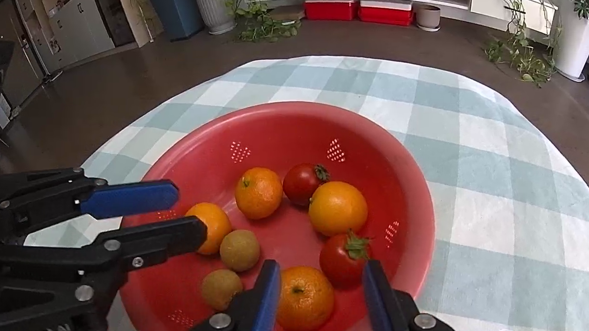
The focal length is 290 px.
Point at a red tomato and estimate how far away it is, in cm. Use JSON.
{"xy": [305, 177], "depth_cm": 20.1}
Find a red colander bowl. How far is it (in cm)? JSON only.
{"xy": [271, 135], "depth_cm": 21.5}
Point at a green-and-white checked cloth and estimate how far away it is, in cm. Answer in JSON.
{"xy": [530, 258], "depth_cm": 16.7}
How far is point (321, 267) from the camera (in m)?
0.171
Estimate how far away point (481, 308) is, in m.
0.153
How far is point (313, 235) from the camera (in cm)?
20.0
